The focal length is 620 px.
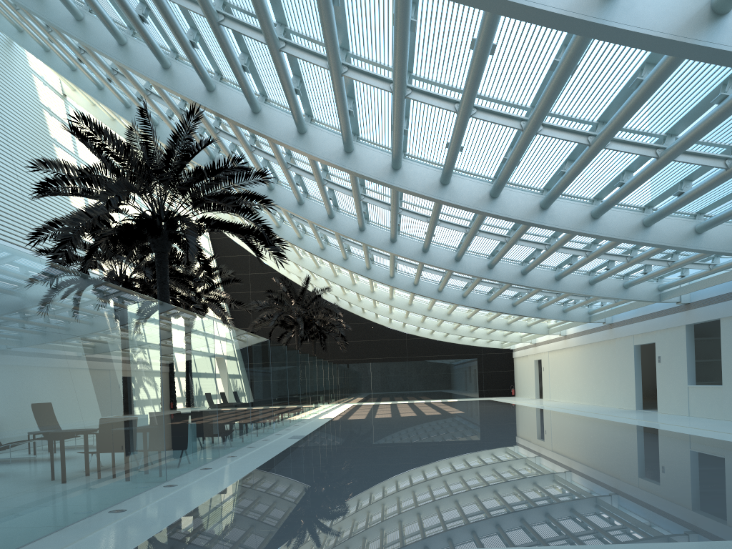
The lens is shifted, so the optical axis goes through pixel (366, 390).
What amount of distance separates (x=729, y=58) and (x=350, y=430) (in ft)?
45.1

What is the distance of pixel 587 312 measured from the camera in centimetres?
2361

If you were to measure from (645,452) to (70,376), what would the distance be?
8875mm

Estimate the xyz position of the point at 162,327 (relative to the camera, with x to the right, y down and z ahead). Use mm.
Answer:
(-2989, -932, 9160)

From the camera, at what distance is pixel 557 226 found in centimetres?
1162

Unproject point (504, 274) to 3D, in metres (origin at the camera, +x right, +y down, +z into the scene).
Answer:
(3.92, -3.28, 17.68)

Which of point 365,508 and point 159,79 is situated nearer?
point 365,508

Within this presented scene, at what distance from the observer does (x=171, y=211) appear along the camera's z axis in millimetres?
11584

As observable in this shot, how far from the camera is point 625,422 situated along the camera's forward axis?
16991 millimetres

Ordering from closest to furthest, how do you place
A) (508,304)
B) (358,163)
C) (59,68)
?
(358,163) → (59,68) → (508,304)

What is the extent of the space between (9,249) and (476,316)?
1017 inches

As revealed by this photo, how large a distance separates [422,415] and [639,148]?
1644 centimetres

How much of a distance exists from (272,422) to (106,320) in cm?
1030

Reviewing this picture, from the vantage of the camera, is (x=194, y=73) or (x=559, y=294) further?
(x=559, y=294)

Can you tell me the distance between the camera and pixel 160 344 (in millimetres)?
9067

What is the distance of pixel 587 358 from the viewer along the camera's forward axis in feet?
87.8

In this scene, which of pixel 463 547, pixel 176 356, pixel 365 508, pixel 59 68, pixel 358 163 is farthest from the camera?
pixel 59 68

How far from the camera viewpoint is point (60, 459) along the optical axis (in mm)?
6185

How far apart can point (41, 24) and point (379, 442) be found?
1273cm

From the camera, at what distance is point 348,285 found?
98.4 ft

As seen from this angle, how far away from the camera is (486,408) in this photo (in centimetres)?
2817

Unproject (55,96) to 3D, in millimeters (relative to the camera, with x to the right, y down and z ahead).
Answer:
(-11643, -11006, 23362)

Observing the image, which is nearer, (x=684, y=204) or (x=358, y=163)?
(x=684, y=204)
